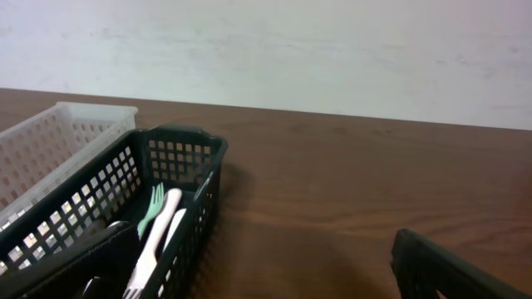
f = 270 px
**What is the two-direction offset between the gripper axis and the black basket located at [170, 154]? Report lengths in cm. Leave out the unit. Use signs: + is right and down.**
-12.5, 8.5

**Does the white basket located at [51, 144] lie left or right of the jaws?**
left

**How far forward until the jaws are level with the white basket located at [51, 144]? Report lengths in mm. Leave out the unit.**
251

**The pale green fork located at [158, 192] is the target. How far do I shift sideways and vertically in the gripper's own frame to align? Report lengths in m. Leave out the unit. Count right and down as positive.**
-0.137, 0.124

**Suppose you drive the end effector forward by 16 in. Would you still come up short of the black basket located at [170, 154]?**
no

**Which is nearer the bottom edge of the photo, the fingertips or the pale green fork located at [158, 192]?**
the fingertips

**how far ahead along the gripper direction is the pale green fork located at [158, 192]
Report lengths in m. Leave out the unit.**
0.219

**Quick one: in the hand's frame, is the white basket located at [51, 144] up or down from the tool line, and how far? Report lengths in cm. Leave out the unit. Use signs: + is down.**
7.2

